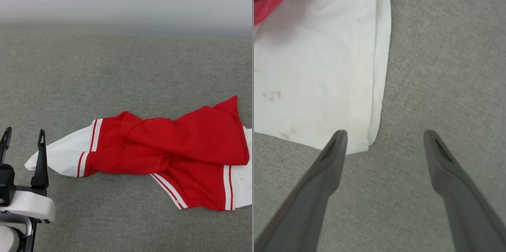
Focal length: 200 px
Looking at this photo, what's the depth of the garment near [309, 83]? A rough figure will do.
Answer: 0.15 m
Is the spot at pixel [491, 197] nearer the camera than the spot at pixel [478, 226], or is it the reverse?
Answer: The spot at pixel [478, 226]
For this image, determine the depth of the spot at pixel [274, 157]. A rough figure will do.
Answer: 0.15 m
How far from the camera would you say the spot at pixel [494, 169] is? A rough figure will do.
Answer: 0.16 m
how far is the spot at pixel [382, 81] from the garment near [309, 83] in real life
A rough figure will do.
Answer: 0.06 m
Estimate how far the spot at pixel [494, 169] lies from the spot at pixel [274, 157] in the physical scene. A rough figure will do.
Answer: 0.18 m
